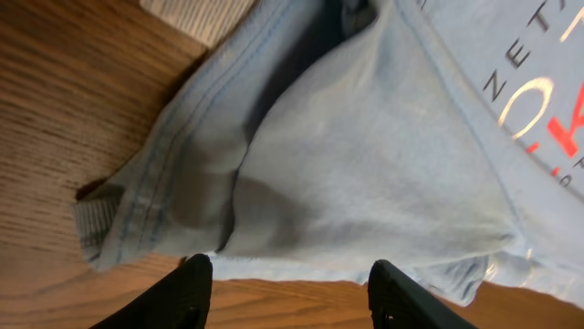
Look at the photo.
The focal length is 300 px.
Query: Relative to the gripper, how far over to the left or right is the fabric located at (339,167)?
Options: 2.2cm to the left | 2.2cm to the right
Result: 2.2cm to the right
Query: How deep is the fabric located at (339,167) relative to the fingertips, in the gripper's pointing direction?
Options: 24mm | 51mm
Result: 51mm
